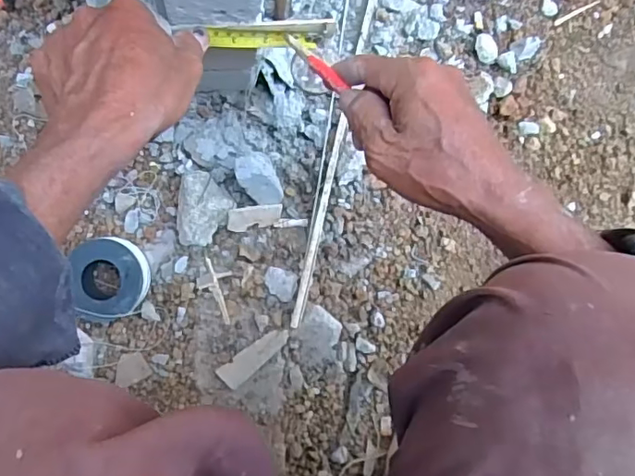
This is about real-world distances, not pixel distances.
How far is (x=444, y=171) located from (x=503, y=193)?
0.117 feet

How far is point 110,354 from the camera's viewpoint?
0.56m

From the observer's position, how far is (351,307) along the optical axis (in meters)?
0.61

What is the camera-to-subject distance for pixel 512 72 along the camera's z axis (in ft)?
1.97

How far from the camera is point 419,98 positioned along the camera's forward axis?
33.3 centimetres

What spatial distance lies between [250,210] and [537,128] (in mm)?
324

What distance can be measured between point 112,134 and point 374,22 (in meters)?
0.40

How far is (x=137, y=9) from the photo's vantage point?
0.33 metres

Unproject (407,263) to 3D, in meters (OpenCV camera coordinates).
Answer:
(0.098, 0.028, 0.614)

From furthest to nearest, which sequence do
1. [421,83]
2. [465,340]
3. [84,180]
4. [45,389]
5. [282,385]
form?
[282,385] > [421,83] > [84,180] > [465,340] > [45,389]

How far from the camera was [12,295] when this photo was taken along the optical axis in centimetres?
22.7

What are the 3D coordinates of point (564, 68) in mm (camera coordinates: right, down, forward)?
(265, -185, 604)

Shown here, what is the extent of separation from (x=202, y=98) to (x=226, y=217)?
139 mm

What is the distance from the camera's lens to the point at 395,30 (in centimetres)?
59.4

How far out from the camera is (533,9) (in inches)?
23.75

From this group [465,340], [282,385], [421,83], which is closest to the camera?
[465,340]

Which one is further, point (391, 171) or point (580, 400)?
point (391, 171)

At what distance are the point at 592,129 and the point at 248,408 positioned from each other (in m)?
0.48

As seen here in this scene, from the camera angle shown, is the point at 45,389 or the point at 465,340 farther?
the point at 465,340

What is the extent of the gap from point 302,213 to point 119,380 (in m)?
0.27

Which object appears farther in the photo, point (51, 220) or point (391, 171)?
point (391, 171)

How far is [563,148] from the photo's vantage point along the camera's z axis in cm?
60.8

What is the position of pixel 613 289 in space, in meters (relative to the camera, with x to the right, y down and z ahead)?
(0.111, 0.019, 0.218)
